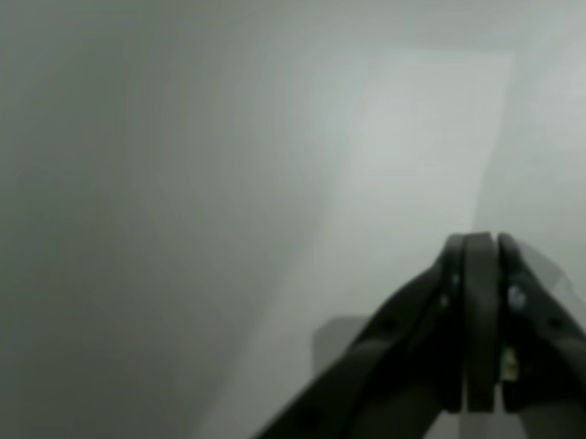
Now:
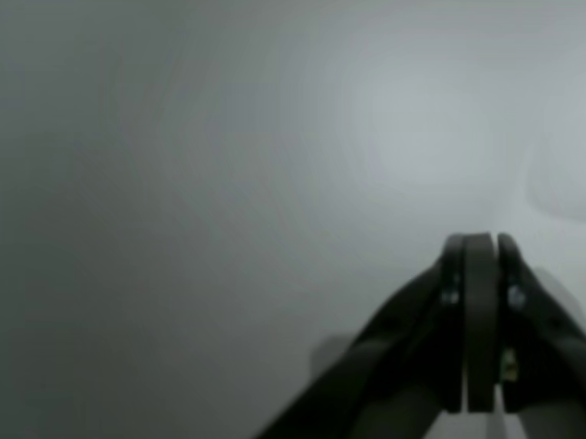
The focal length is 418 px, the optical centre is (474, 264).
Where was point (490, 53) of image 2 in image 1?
[294, 44]
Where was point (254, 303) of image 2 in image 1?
[100, 372]
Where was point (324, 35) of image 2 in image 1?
[105, 51]
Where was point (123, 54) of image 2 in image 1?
out of view
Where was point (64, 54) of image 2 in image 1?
out of view
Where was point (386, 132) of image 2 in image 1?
[198, 156]
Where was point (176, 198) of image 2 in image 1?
out of view
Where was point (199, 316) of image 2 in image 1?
[48, 394]
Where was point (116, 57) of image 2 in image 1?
out of view
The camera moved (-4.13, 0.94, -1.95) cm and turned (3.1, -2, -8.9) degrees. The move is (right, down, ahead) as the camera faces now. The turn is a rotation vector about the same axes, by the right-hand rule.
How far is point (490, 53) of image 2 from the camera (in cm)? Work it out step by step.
Match in image 1: (294, 44)
Lens distortion: small
Without the rotation = (294, 44) rotated by (-3.1, 2, 8.9) degrees = (348, 52)
Shift in x = 348 - 490 = -142 px
Pixels from centre = 348 - 474 = -126 px
Depth = (focal length * move right - pixels from centre * move ahead) / shift = (418 * (-4.13) - (-126) * (-1.95)) / (-142) = (-1726.34 - 245.7) / (-142) = -1972.04 / (-142) = 13.9 cm
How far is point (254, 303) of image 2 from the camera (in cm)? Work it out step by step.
Match in image 1: (100, 372)
Lens distortion: small
Without the rotation = (100, 372) rotated by (-3.1, 2, 8.9) degrees = (108, 335)
Shift in x = 108 - 254 = -146 px
Pixels from centre = 108 - 474 = -366 px
Depth = (focal length * move right - pixels from centre * move ahead) / shift = (418 * (-4.13) - (-366) * (-1.95)) / (-146) = (-1726.34 - 713.7) / (-146) = -2440.04 / (-146) = 16.7 cm
